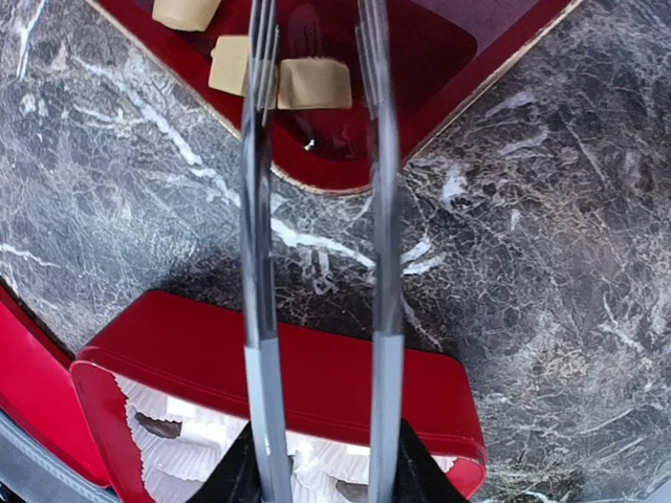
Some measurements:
Question: From the camera's own point of view, is the dark red tray @ [440, 63] toward its right or left?
Answer: right

Question: To push the dark red tray @ [440, 63] off the nearer of the photo's left and right edges, which side of it do I poke, right or left?
Answer: left

